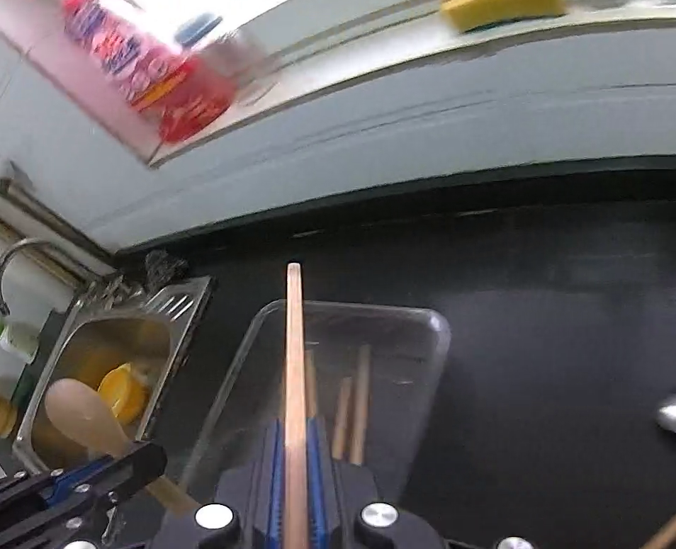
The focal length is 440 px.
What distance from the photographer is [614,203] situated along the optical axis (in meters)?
0.36

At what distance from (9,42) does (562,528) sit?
2.447 feet

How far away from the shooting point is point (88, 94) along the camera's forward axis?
457 millimetres

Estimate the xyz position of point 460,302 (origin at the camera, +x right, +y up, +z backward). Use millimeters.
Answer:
(113, -24, -392)

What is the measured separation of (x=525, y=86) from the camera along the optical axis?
0.32m

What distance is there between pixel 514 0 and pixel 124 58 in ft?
1.32

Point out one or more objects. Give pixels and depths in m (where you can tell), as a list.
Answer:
- red bottle (159, 68): 0.426 m
- single long chopstick (295, 465)
- black counter (541, 358): 0.321 m
- yellow sponge (502, 1): 0.277 m

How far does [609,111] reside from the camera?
0.30 meters

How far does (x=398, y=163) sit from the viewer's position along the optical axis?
0.44m

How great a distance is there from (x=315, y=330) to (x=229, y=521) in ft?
1.20

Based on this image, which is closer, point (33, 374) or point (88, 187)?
point (88, 187)

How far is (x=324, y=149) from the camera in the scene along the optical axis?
453 millimetres

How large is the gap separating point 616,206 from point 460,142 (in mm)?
165

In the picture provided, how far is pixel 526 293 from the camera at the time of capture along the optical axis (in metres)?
0.36

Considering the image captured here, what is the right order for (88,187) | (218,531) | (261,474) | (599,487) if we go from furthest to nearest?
(88,187), (599,487), (261,474), (218,531)

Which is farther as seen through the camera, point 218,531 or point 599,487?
point 599,487

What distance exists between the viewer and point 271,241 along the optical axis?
1.957 feet

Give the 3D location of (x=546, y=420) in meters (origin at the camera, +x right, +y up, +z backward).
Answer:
(0.161, -0.105, -0.290)
